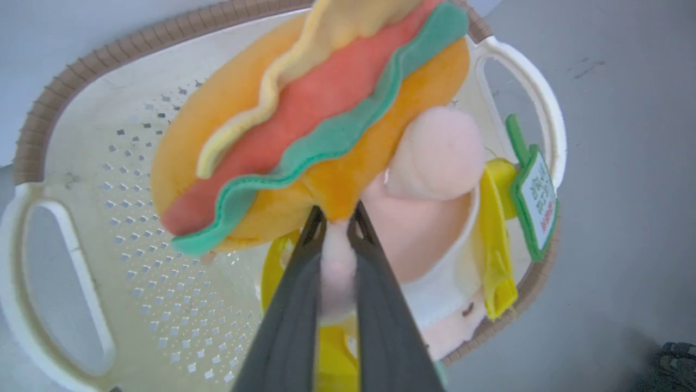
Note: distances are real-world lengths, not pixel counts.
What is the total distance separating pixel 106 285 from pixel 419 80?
21.1cm

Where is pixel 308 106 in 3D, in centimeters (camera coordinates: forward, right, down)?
(7.6, -1.1, -2.4)

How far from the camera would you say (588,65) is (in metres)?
0.38

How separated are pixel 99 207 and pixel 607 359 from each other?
591 mm

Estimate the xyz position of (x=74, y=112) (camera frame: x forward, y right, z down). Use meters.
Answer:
(0.148, -0.157, -0.046)

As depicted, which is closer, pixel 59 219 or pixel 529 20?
pixel 59 219

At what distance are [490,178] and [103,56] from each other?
210 millimetres

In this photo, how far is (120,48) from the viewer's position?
14.8 centimetres

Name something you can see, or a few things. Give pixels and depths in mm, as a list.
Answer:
- doll (326, 126): 77 mm

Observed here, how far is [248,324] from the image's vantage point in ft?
0.79

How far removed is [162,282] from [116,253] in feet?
0.14

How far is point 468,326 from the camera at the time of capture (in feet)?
0.35

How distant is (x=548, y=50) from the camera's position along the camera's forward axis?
14.75 inches

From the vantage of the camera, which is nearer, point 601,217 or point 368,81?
point 368,81

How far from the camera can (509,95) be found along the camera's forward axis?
357mm

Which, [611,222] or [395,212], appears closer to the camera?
[395,212]

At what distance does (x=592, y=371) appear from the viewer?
13.14 inches

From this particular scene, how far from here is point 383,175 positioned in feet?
0.32
